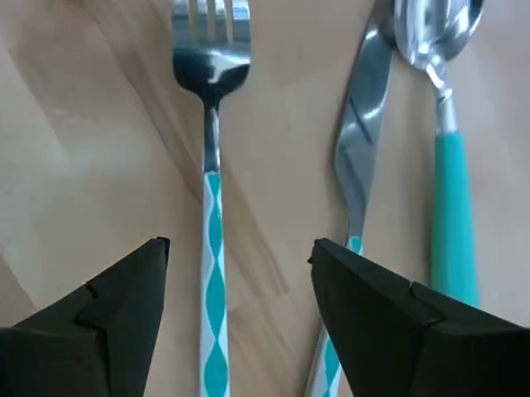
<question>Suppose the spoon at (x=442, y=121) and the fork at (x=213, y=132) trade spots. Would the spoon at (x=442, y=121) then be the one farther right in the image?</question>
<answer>No.</answer>
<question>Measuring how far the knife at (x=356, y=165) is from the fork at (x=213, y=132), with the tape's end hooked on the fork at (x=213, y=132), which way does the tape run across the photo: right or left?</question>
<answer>Right.</answer>
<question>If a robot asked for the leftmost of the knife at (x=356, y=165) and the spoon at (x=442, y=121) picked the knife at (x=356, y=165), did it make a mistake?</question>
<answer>No.</answer>
